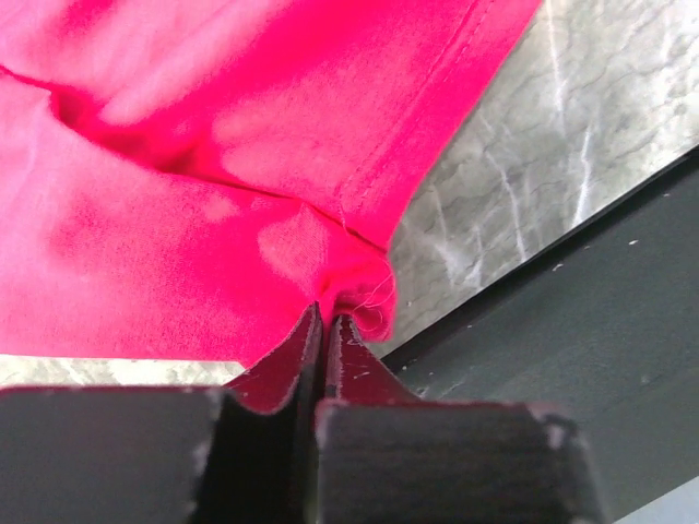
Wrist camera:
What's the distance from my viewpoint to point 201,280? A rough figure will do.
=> approximately 14 centimetres
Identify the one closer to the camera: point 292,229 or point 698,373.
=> point 292,229
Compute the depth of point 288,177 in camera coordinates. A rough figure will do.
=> approximately 14 centimetres
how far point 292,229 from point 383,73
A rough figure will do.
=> approximately 6 centimetres
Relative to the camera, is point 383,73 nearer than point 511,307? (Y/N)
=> Y
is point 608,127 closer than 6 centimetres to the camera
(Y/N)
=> N
